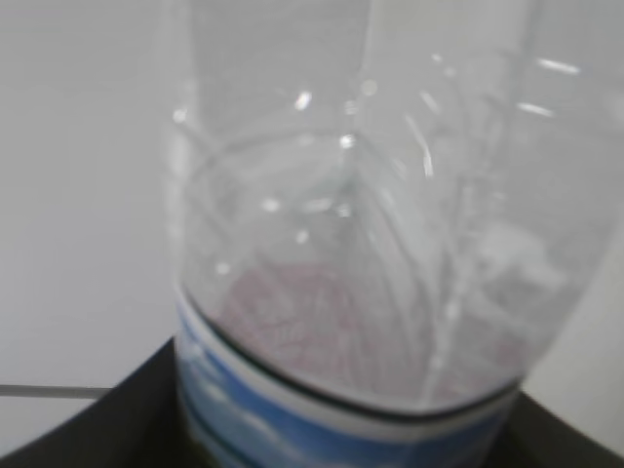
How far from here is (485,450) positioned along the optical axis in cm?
8.1

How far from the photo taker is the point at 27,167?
0.317m

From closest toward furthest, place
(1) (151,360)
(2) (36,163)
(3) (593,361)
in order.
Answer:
1. (1) (151,360)
2. (3) (593,361)
3. (2) (36,163)

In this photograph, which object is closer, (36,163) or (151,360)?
(151,360)

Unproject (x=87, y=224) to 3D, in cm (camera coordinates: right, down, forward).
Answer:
(-15.4, 0.5, 33.1)

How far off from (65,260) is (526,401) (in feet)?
1.076

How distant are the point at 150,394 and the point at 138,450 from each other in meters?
0.013

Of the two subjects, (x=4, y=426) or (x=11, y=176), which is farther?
(x=4, y=426)

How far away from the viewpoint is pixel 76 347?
1.147 ft

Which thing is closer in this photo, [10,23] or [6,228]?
[10,23]

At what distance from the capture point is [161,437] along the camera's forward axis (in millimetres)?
83

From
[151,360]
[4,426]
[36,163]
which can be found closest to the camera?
[151,360]

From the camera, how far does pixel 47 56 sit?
0.301 m

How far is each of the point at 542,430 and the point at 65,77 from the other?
32.2 centimetres

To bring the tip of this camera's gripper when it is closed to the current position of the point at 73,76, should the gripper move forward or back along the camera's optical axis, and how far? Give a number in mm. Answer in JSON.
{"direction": "forward", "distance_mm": 185}

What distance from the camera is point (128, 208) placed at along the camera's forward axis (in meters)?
0.331

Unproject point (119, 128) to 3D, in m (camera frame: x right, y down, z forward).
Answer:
(-0.127, -0.059, 0.317)

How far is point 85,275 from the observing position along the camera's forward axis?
34.1 centimetres

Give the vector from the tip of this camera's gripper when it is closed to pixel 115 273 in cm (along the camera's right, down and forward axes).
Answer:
(-14.3, 0.5, 22.5)

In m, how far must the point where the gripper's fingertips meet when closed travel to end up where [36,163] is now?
0.279

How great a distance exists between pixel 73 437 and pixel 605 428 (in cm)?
29.6

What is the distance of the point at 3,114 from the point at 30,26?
5.8cm

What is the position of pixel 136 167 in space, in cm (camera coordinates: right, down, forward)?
(-11.9, -3.4, 32.5)

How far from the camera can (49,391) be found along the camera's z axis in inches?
13.88

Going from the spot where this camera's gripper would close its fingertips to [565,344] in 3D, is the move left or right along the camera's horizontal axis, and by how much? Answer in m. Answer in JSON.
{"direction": "right", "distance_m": 0.159}

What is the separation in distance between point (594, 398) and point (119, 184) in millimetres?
325

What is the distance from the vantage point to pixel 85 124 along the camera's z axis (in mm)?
313
